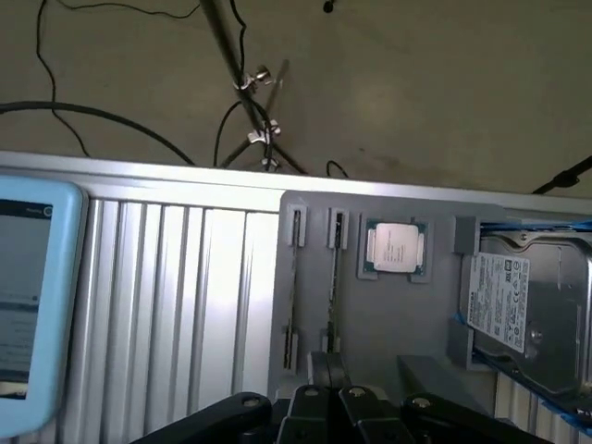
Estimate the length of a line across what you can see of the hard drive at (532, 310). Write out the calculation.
Actual size ≈ 10.0 cm
Endpoints: (532, 232), (532, 390)
Apparent size = 390 - 232 = 158 px
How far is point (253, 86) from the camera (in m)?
0.537
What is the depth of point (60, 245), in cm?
30.1
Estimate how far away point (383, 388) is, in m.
0.329
